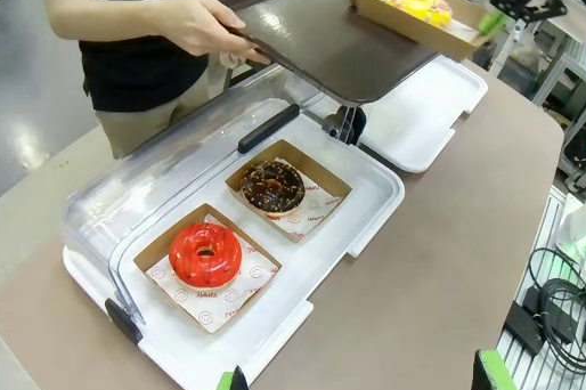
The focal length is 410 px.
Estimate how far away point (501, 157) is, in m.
0.81
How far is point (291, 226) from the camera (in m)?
0.58
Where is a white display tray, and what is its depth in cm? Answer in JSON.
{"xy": [193, 356], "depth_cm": 45.9}
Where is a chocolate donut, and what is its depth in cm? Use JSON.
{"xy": [271, 185], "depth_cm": 59.2}
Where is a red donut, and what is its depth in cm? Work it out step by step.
Pixel: (205, 253)
Opposite edges: (169, 255), (241, 255)
Span in pixels = 241 - 169 = 72 px
True span ~ 9.2 cm
Depth = focal length * true span / span in pixels = 410 * 9.2 / 72 = 52.4 cm
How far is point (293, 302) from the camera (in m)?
0.52
